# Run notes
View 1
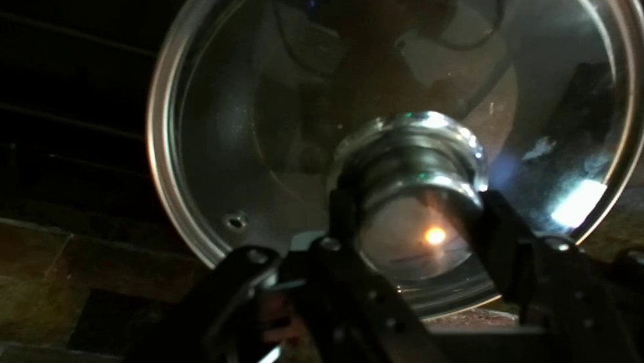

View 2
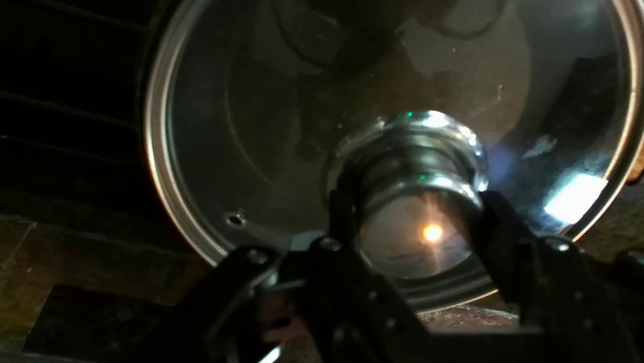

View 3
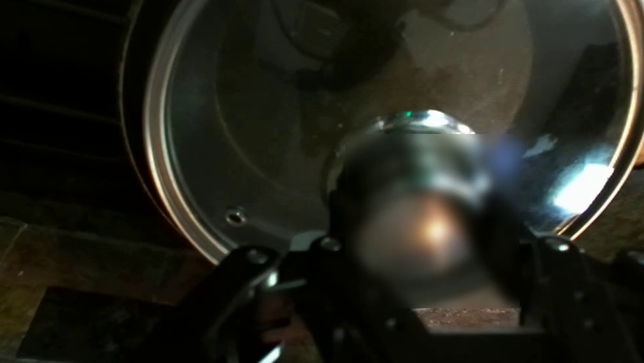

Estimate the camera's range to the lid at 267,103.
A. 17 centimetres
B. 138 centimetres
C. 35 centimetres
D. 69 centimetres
A

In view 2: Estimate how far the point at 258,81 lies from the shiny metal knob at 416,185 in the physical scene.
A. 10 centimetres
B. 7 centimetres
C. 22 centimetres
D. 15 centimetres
B

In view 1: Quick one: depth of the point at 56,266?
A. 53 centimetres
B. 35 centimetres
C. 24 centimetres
B

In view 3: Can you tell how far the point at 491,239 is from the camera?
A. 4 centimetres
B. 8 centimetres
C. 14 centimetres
C

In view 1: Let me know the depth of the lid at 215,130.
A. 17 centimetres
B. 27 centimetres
A

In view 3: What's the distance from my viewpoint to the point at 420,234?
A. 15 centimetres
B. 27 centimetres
A

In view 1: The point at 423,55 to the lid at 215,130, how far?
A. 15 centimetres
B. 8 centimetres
B

